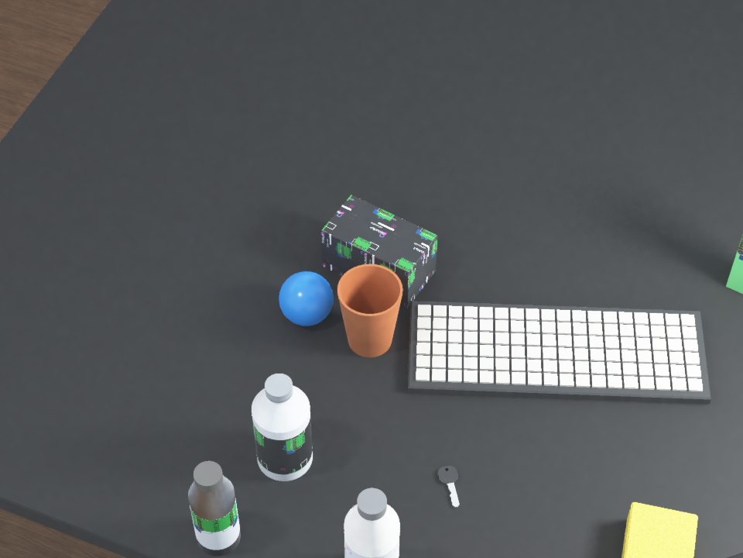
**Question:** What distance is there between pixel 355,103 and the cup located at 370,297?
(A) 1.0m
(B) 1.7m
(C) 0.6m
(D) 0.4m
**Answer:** (D) 0.4m

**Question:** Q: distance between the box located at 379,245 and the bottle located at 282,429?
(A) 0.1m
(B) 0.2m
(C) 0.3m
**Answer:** (C) 0.3m

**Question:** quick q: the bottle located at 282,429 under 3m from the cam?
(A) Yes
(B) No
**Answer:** (A) Yes

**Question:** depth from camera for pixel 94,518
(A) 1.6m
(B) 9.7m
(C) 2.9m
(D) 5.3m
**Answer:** (A) 1.6m

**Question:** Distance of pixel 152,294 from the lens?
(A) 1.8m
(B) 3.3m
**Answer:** (A) 1.8m

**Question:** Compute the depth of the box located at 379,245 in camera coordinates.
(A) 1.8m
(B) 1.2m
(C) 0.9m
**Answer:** (A) 1.8m

